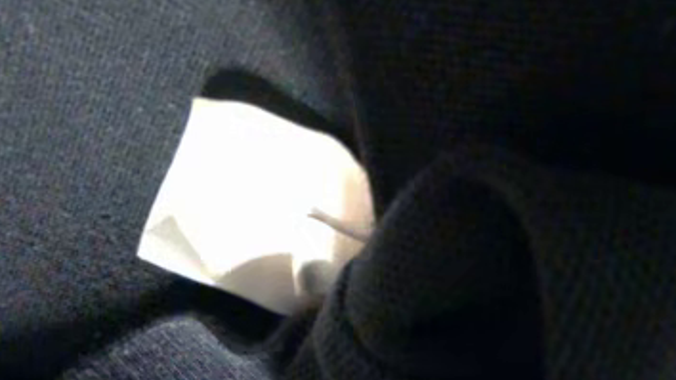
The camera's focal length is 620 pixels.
| depth to pixel <178, 375> | 99 mm |
| camera depth of pixel <123, 113> | 85 mm |
| pixel <211, 254> range from camera | 92 mm |
| lens-to-pixel <12, 302> distance | 99 mm |
| lens-to-pixel <121, 88> distance | 83 mm |
